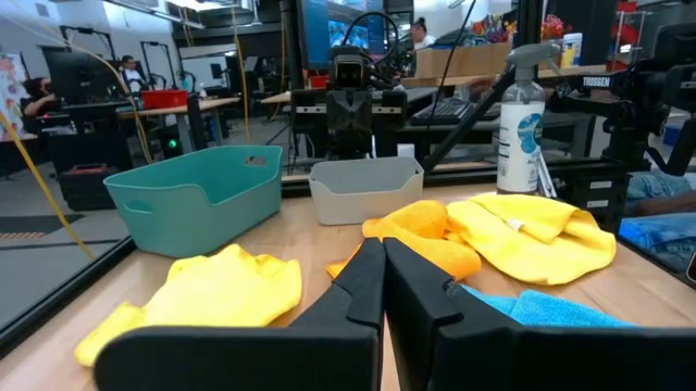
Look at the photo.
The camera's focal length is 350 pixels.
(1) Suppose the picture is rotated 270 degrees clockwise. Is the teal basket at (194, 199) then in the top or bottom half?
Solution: bottom
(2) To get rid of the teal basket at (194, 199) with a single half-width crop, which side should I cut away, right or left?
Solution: left
